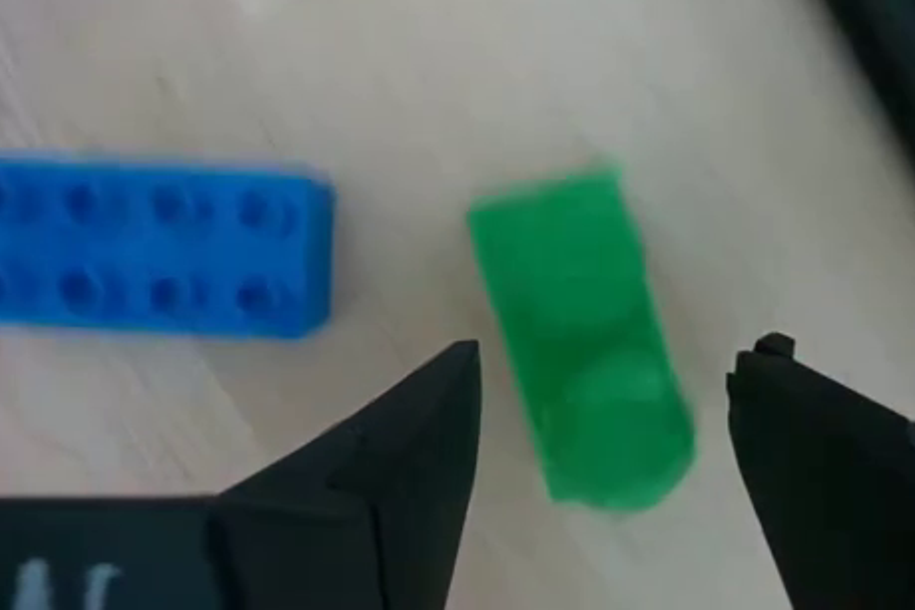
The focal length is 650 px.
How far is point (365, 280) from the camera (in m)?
0.141
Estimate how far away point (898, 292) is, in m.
0.146
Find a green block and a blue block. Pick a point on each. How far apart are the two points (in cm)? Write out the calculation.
Green block: at (583, 361), depth ≈ 13.4 cm
Blue block: at (148, 246), depth ≈ 11.8 cm
Gap across the image ≈ 8.5 cm
Depth gap = 13.4 - 11.8 = 1.6 cm
Distance = sqrt(gap across the image^2 + depth gap^2) = sqrt(8.5^2 + 1.6^2) = 8.6 cm
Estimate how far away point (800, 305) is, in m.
0.145
